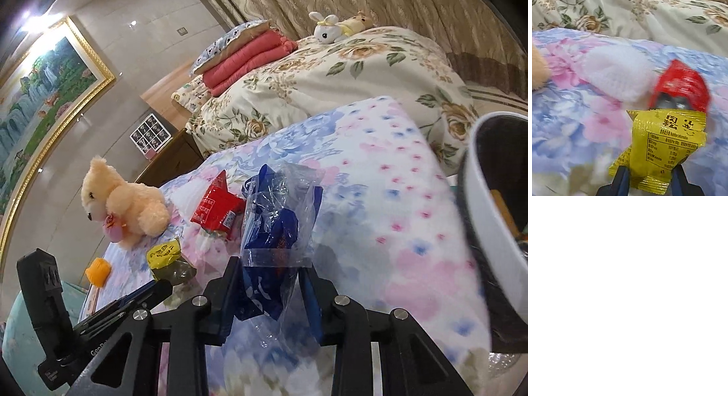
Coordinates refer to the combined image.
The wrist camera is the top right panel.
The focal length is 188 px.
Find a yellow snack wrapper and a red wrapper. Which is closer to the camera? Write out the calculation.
Yellow snack wrapper: pixel (666, 142), depth ≈ 11.0 cm
Red wrapper: pixel (681, 85), depth ≈ 17.5 cm
Compare the depths: 11.0 < 17.5
Closer to the camera: yellow snack wrapper
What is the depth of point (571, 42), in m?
0.28
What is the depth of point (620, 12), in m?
0.69
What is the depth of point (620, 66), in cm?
18.0
